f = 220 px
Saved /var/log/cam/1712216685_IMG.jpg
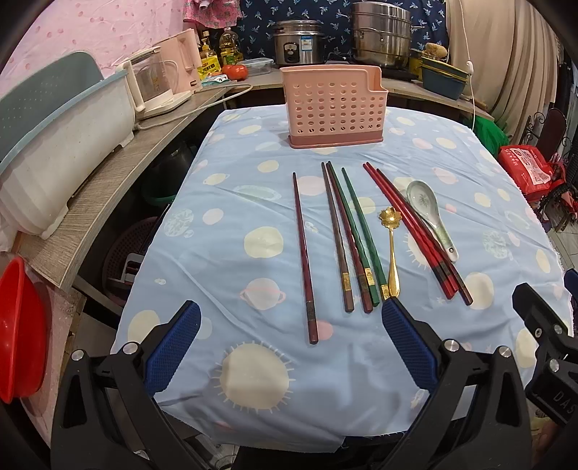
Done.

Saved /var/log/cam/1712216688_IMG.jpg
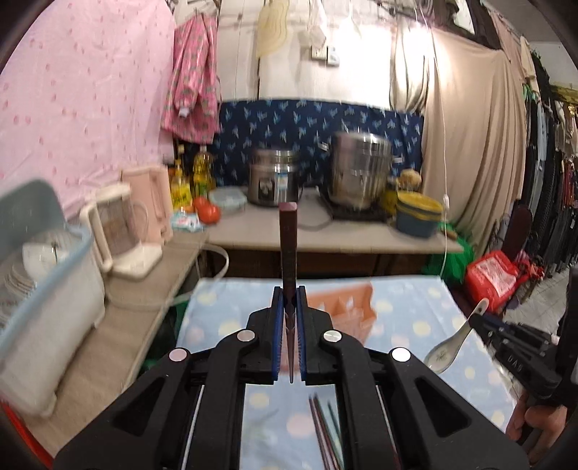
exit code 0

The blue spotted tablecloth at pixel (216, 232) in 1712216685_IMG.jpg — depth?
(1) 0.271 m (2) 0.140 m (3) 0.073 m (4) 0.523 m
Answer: 1
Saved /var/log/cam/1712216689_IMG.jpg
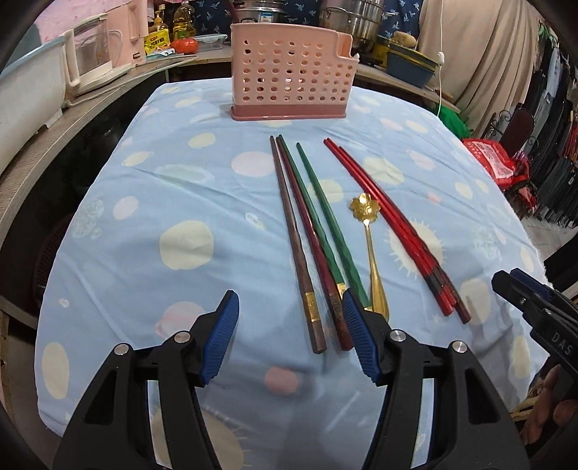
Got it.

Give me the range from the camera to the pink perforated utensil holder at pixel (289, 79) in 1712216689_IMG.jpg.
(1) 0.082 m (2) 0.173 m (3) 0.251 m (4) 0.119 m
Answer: 3
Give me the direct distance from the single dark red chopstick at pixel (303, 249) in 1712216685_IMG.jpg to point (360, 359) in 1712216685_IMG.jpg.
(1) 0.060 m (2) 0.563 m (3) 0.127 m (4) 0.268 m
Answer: 3
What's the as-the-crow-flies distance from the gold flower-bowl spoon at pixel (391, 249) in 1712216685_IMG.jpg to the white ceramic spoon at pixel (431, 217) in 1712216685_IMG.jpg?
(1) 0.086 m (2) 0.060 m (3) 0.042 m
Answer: 1
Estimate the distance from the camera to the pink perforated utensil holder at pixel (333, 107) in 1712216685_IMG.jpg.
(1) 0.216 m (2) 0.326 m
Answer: 2
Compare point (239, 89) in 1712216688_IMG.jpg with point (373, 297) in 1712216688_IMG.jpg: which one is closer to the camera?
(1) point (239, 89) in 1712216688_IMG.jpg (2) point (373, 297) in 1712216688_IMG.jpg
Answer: 2
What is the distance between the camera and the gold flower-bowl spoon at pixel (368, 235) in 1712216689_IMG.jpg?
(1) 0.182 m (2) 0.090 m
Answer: 1
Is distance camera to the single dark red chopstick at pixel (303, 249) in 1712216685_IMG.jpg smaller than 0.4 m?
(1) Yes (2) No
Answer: 1
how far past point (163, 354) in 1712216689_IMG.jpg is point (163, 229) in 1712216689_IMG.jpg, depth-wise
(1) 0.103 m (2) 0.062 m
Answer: 1
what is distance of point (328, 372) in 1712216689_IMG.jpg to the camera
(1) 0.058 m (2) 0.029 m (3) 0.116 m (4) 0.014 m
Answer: 3
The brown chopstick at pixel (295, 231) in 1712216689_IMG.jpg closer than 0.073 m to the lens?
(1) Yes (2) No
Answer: 2
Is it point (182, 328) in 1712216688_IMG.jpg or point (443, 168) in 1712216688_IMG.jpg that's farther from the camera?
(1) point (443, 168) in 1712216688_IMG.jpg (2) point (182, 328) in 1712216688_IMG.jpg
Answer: 1
